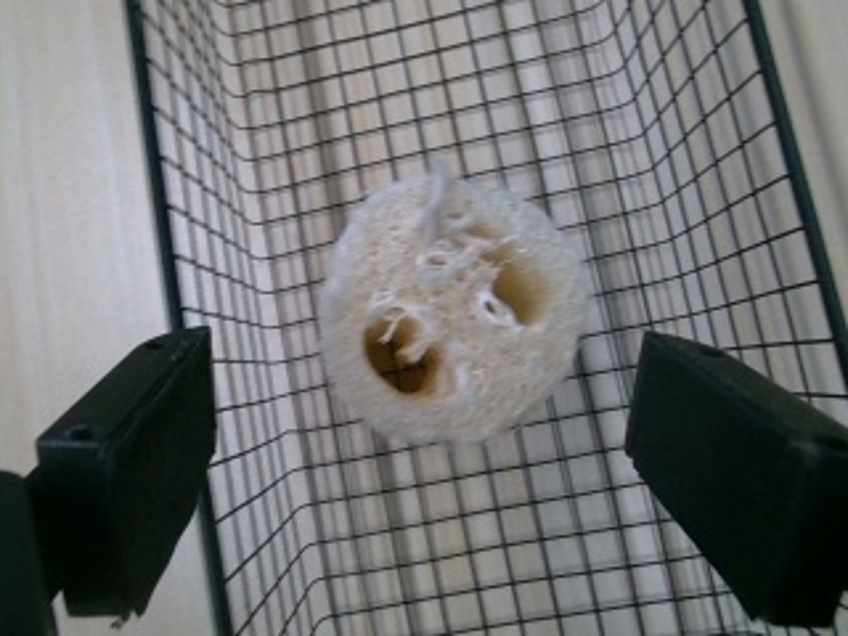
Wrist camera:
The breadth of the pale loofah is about 5.5 cm.
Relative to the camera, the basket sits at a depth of 21.0 cm.
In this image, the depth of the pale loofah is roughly 12.9 cm.
